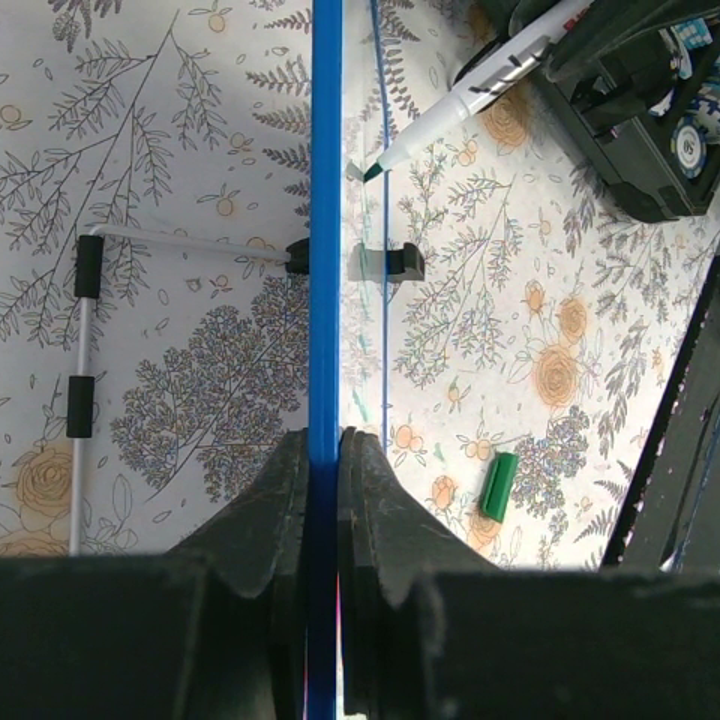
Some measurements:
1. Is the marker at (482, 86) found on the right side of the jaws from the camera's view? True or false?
True
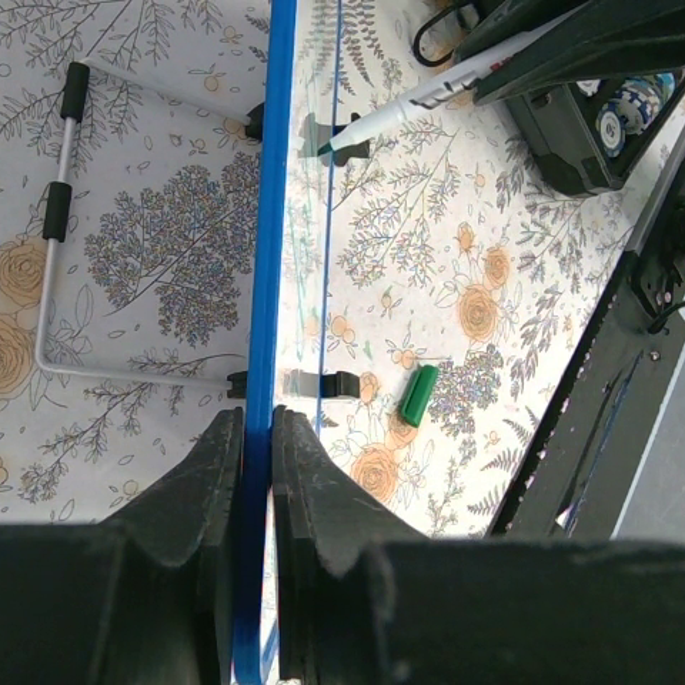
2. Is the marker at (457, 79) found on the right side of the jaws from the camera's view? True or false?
True
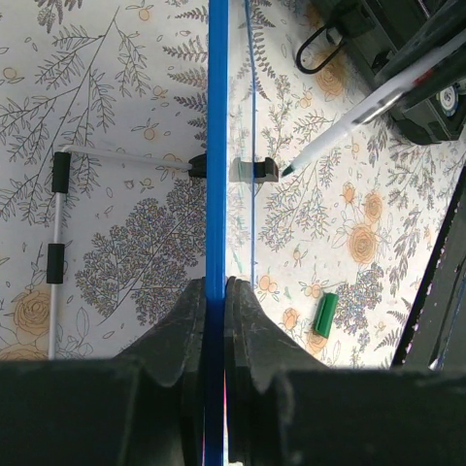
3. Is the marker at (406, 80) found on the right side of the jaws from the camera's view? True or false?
True
